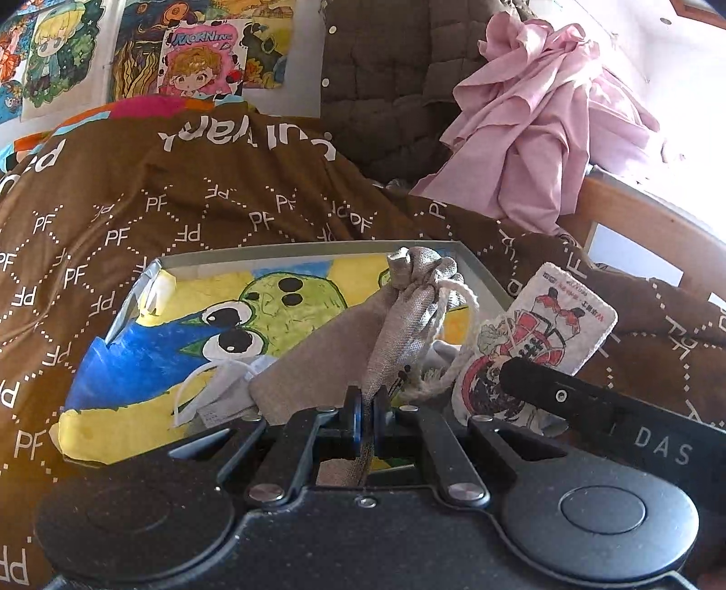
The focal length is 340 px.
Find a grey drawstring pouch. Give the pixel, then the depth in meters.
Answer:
(399,318), 0.163 meters

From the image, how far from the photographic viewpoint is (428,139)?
0.55 metres

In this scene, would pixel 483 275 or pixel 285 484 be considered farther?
pixel 483 275

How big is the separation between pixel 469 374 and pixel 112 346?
0.28 meters

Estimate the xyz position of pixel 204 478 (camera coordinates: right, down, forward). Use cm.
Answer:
(-3.5, 3.5, 6.0)

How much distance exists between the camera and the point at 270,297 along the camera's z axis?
333 mm

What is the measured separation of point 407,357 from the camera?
162 mm

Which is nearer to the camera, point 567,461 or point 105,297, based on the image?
point 567,461

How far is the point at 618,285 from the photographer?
0.23 meters

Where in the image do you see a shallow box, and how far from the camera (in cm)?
[318,248], 36.9 cm

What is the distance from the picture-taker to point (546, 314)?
0.16 meters

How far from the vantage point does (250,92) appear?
0.78 m

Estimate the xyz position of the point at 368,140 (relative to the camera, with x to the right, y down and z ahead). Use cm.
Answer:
(0.2, -33.8, 60.7)

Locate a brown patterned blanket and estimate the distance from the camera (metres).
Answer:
(182, 213), 0.381 metres

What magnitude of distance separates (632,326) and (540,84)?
1.132ft

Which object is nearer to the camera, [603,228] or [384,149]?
[603,228]

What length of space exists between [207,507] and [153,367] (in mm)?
249

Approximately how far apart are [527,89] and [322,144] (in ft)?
1.05

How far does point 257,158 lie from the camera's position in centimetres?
44.0

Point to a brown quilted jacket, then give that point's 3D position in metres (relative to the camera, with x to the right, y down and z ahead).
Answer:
(381,82), at (0.028, -0.469, 0.574)

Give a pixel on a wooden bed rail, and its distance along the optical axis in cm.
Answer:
(645, 227), 30.5 cm

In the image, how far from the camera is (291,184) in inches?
17.26
